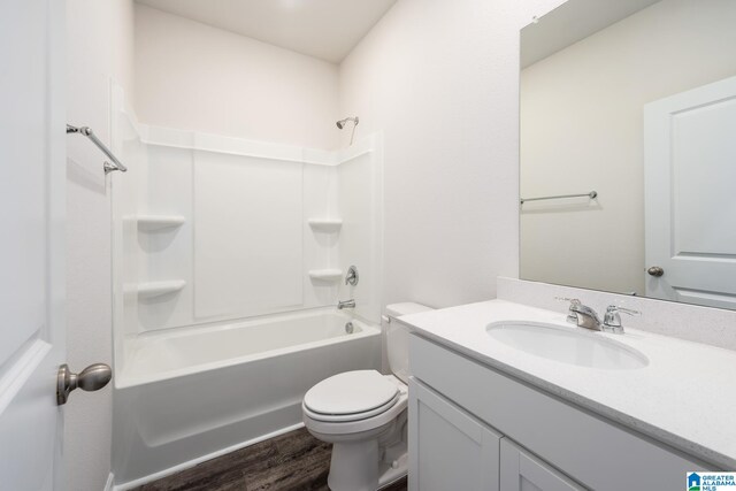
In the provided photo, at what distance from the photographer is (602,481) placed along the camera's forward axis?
22.2 inches

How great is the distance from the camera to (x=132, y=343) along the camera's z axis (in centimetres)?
179

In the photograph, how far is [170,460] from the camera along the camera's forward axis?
148cm

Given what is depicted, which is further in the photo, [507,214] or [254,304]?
[254,304]

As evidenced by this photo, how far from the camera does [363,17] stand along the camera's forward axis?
2.12 m

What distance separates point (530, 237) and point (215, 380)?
66.7 inches

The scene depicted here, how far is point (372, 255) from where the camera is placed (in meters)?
2.20

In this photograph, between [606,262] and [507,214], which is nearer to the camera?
[606,262]

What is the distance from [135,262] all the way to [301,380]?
128cm

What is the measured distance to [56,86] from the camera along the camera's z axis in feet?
1.65

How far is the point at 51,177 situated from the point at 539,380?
996 millimetres

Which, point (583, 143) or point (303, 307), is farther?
point (303, 307)

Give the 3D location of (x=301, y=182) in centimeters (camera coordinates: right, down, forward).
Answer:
(-57, -55, 255)

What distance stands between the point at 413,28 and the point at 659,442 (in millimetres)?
2143

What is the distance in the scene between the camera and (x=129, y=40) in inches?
70.4

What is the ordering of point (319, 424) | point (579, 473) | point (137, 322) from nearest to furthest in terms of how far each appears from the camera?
point (579, 473) → point (319, 424) → point (137, 322)

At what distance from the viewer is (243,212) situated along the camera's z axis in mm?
2303

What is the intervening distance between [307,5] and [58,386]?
7.89 ft

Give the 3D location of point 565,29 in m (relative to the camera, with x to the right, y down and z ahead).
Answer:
(0.76, -0.83, 1.13)

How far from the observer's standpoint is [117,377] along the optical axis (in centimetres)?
142

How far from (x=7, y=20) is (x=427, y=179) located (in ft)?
5.25

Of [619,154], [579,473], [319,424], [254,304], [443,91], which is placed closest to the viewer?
[579,473]

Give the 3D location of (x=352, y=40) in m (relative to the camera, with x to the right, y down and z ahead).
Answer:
(-0.13, -1.67, 2.39)
